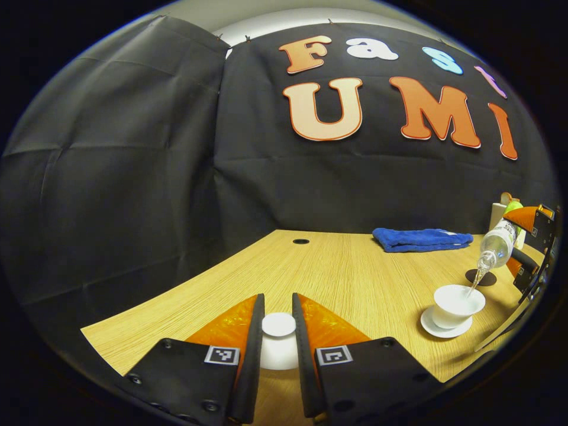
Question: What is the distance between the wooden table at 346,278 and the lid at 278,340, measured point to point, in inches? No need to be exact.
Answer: Around 13 inches.

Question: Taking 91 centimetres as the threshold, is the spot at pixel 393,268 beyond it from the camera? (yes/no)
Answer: No

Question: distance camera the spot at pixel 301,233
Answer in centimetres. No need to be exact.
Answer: Estimated at 76 centimetres.

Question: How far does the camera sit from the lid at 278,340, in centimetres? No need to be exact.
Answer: Roughly 9 centimetres from the viewpoint.

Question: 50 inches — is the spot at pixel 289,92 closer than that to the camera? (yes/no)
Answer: Yes

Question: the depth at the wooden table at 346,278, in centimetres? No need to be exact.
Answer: The wooden table at 346,278 sits about 37 centimetres away.

